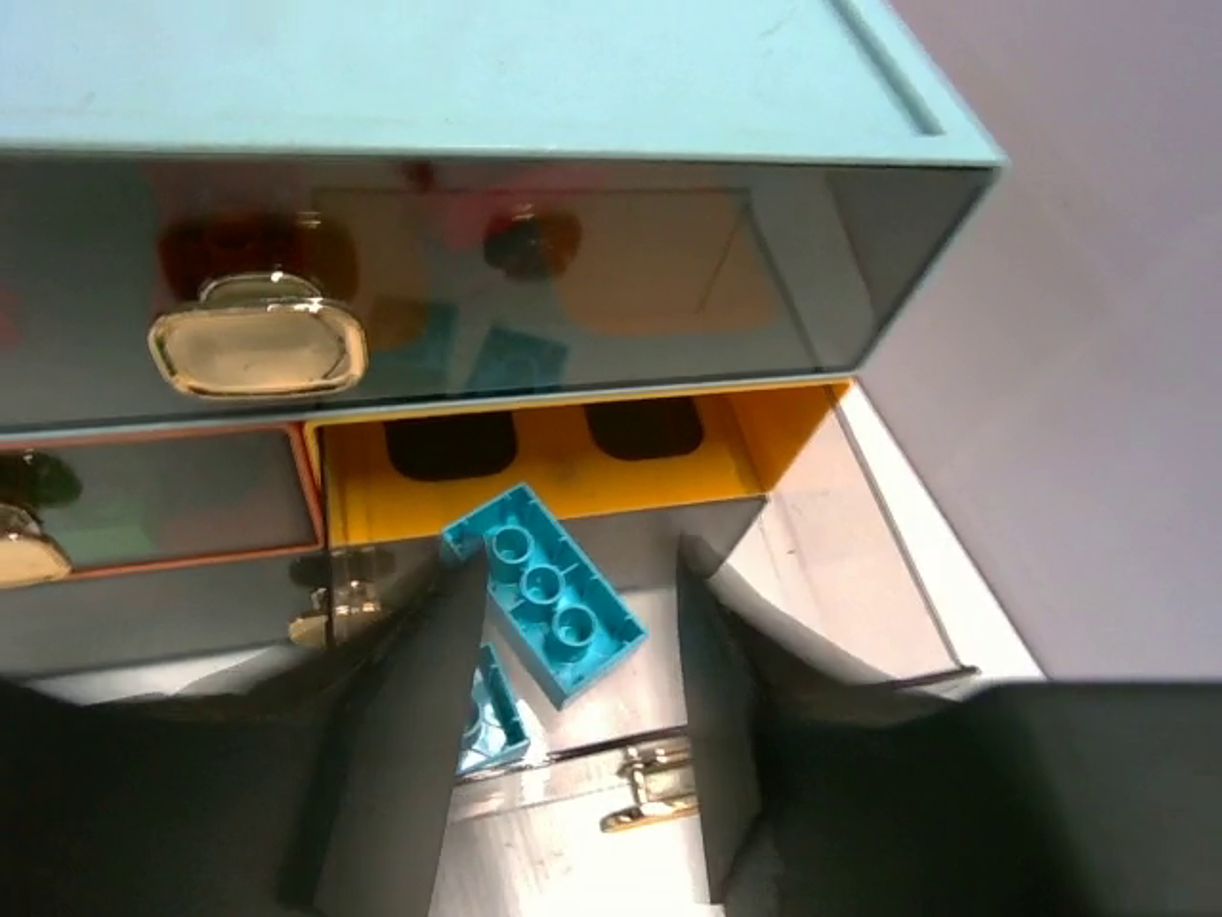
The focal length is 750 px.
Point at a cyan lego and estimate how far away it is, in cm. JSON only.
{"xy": [562, 616], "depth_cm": 22.4}
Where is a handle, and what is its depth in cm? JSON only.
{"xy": [260, 335], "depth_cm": 14.3}
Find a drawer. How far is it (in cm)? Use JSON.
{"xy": [405, 476], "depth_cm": 26.1}
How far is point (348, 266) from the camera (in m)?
0.149
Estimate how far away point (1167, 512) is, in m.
0.301
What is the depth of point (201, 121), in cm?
12.5
